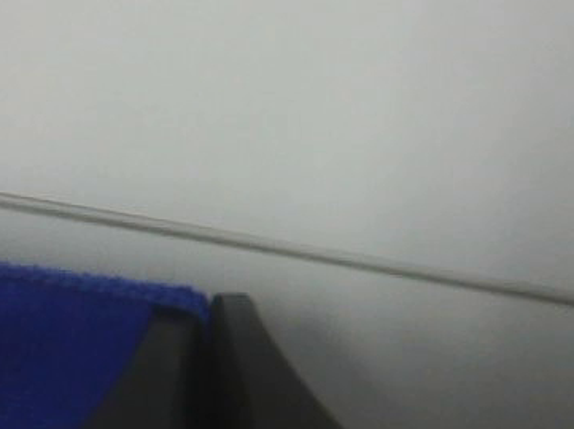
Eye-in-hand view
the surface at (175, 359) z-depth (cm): 9.7
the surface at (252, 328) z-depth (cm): 10.7
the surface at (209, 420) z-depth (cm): 11.0
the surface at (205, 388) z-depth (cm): 10.9
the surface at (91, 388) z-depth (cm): 13.4
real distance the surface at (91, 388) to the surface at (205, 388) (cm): 3.3
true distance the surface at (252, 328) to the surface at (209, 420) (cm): 1.4
